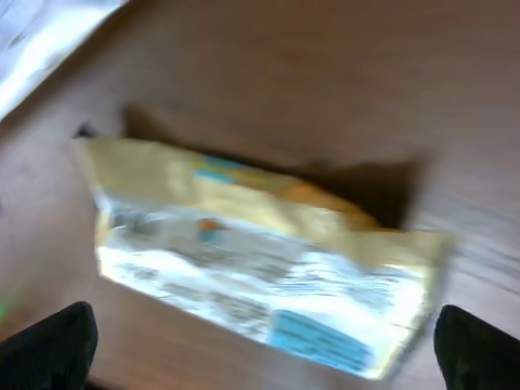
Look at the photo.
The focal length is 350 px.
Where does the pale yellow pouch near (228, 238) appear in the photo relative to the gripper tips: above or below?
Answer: Above
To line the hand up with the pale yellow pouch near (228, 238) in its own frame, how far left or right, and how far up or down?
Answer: Left: 2.0 cm, then down: 3.0 cm
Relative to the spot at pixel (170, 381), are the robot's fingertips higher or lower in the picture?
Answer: Higher
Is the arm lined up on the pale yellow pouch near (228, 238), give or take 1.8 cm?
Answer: No
